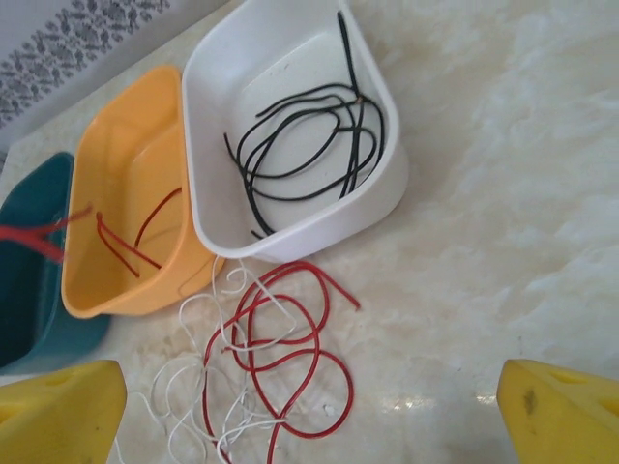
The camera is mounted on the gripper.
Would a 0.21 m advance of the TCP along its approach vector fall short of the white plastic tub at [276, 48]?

Yes.

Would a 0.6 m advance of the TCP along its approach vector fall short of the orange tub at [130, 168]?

No.

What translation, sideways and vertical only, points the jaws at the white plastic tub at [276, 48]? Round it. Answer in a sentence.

Aiming the tool tip at the white plastic tub at [276, 48] without moving forward requires 0.03 m left and 0.08 m up.

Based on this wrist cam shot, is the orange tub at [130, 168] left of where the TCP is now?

Yes.

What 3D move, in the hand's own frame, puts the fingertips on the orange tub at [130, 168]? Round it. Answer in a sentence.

Move the gripper 0.22 m left, 0.05 m down and 0.38 m forward.

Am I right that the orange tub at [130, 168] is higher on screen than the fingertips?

Yes.

